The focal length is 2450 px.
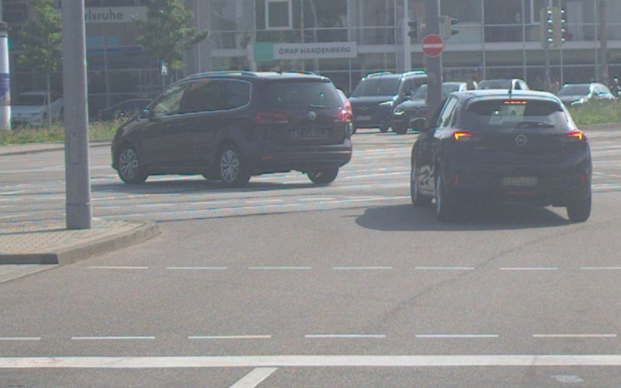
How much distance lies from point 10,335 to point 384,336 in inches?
91.0

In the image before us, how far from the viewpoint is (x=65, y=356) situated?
13.9 meters

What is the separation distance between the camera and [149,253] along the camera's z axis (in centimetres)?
2205

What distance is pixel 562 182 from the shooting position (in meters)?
26.1

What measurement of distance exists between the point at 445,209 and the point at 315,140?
7339mm

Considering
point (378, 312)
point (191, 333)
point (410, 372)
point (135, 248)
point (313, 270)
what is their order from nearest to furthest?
point (410, 372), point (191, 333), point (378, 312), point (313, 270), point (135, 248)

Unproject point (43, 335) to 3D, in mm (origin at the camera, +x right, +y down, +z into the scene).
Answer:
(-1648, 864, 15203)

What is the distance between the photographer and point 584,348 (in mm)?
14315

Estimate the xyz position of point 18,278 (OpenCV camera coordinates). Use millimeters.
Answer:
(-2289, 660, 19246)

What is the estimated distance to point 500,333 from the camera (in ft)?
50.0

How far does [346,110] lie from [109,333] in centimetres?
2102

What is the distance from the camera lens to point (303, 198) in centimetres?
3166

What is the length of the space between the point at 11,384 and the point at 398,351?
2480mm

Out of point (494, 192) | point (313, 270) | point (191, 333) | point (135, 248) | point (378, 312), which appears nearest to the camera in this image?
point (191, 333)

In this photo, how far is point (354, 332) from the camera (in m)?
15.2

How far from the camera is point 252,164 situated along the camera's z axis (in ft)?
120

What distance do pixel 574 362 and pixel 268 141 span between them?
76.3ft

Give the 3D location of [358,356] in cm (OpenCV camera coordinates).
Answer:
(27, 91, 1391)

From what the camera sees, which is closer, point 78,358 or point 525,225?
point 78,358

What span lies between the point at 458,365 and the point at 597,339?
162cm

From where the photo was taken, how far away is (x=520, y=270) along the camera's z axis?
20580 millimetres

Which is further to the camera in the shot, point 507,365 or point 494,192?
point 494,192

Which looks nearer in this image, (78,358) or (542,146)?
(78,358)
